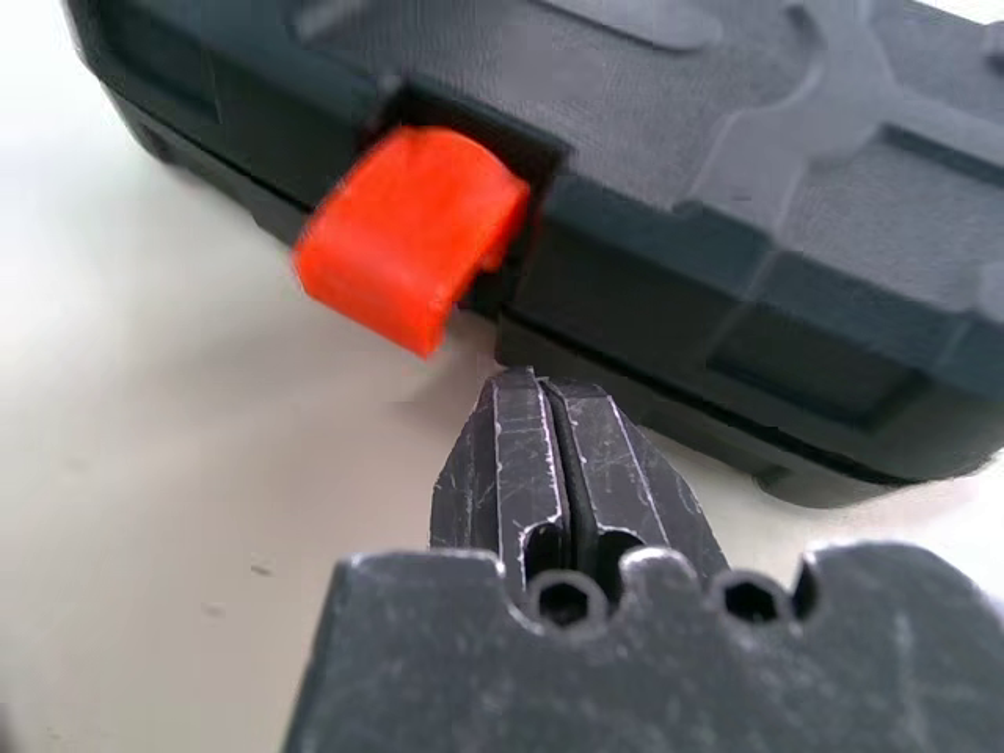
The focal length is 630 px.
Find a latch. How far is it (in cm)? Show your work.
Location: (411, 234)
Endpoints: (348, 318), (476, 141)
Size in the image = √((476 - 348)² + (318 - 141)²) = 218 px
True size ≈ 3.6 cm
Distance = focal length · true size / size in the image = 630 · 3.6 / 218 = 10.4 cm
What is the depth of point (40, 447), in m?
0.133
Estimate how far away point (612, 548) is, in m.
0.062
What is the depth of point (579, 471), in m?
0.069
